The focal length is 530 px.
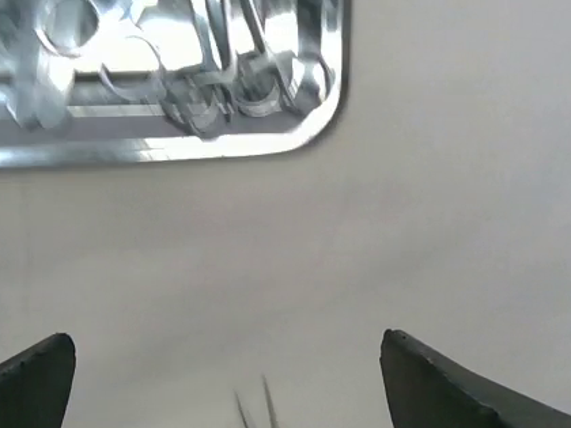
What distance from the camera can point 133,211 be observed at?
236 mm

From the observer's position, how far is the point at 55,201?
22.5cm

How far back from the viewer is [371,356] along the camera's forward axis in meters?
0.29

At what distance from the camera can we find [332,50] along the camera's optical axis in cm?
25.2

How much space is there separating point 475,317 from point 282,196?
0.14 meters

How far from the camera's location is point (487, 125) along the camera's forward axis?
287mm

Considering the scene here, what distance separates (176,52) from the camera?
9.09 inches

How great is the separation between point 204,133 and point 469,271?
0.17 m

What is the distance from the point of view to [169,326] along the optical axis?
0.820 ft

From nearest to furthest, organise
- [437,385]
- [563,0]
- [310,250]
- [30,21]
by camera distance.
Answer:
[437,385] → [30,21] → [310,250] → [563,0]

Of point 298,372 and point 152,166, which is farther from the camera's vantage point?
point 298,372

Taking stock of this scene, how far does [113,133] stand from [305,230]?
101 mm

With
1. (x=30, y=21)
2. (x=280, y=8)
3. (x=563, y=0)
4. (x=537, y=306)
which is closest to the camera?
(x=30, y=21)

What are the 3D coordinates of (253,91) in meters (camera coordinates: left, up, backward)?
(0.015, 0.055, -0.244)

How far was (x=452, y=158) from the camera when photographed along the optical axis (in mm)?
283

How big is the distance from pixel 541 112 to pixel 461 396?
24.4 centimetres

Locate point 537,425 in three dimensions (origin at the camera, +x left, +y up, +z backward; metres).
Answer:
(-0.039, -0.033, -0.081)

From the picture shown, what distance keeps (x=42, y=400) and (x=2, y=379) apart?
0.065 ft

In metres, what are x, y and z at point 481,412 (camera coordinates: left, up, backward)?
(-0.033, -0.033, -0.088)

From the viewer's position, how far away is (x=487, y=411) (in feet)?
0.29

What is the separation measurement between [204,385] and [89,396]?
5.6 centimetres

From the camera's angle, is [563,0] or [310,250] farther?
[563,0]

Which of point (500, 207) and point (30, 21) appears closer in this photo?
point (30, 21)
